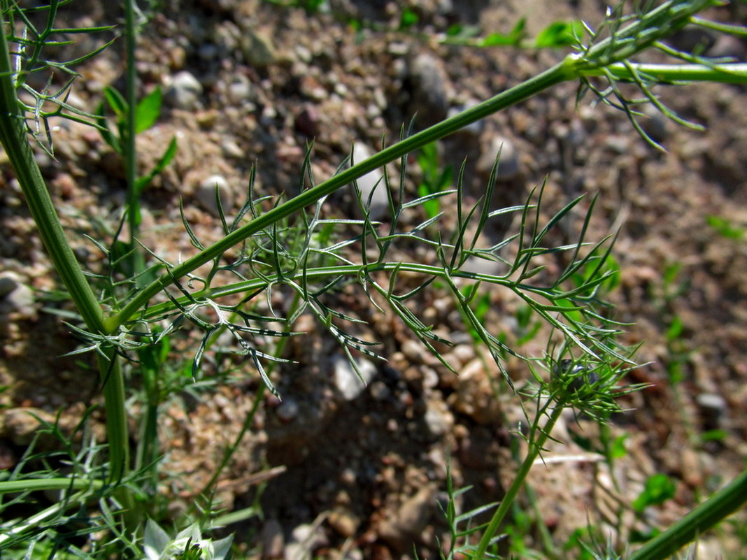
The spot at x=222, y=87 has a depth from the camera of 24 cm.
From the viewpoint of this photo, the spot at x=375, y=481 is 22 cm away.
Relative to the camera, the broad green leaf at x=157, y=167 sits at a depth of 20 cm.
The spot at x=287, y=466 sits 21 cm from the camera.
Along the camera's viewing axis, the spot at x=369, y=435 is 22 cm out.
